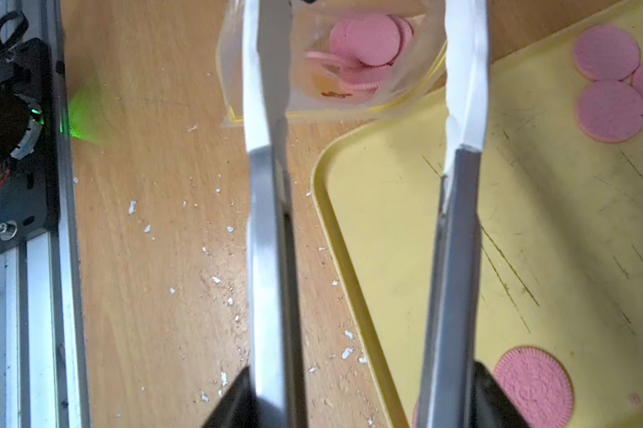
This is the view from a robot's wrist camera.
Q1. Tapping the yellow tray at pixel [641, 236] on its right edge sends it which way, toward the centre or away from the centre of the image?
A1. toward the centre

Q2. Would a small pan to the right move the yellow tray at pixel [641, 236] closer to the edge of the picture?
A2. no

